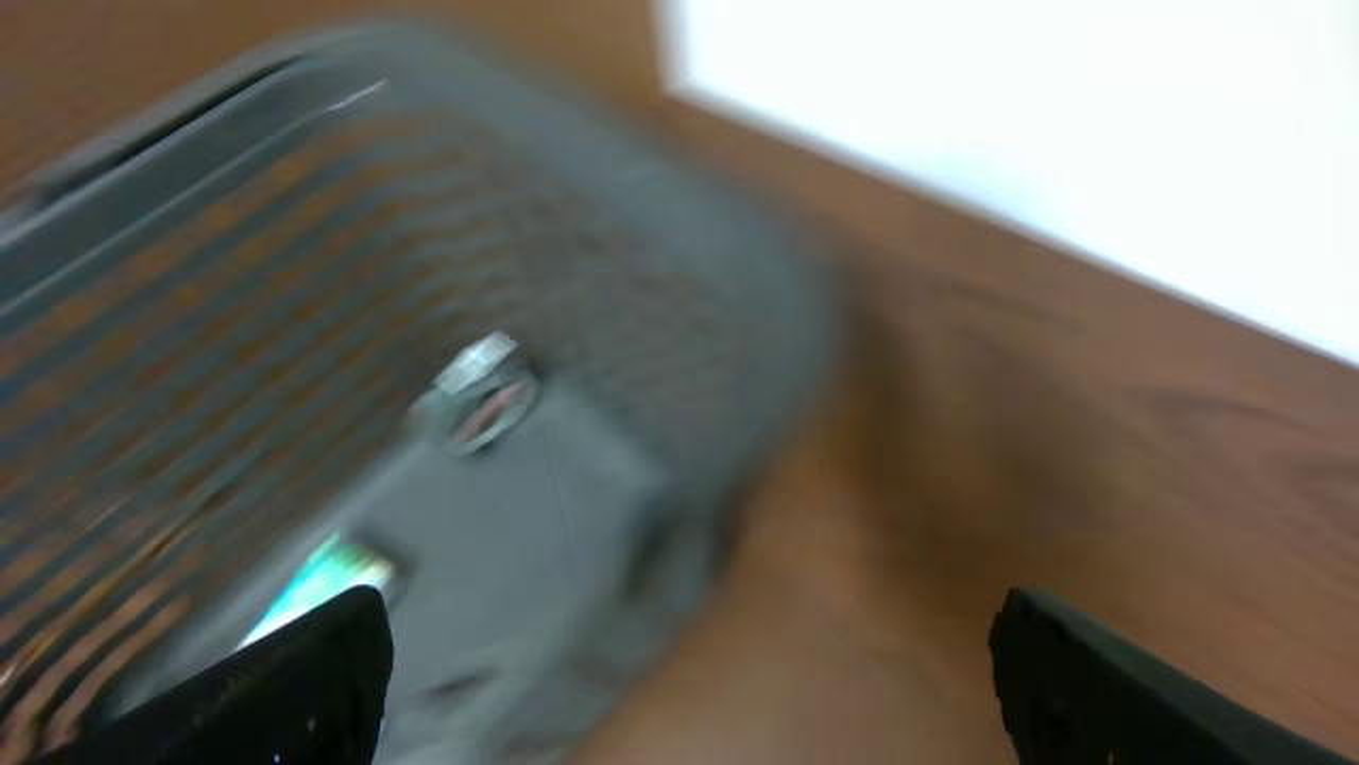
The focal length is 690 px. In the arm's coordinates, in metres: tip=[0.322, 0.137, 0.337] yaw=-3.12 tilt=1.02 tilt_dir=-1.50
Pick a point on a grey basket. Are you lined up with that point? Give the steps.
Grey basket: at (423, 319)
Spot straight below the gripper: below the image
Error right in the image: about -0.185 m
Error up in the image: about 0.241 m
Image right, in the arm's axes = (cos(yaw), sin(yaw)) = (cos(-3.12), sin(-3.12)) = (-1.000, -0.022)
Image up, in the arm's axes = (-sin(yaw), cos(yaw)) = (0.022, -1.000)
Move = error right * image right + error up * image up = -0.185 * (-1.000, -0.022) + 0.241 * (0.022, -1.000) = (0.190, -0.237) m
New position = tip + move = (0.322, 0.137) + (0.190, -0.237) = (0.512, -0.100) m
Distance to move = sqrt(0.190^2 + (-0.237)^2) = 0.304 m
Lined up (within 0.02 m)? 0.304 >= 0.02, so no
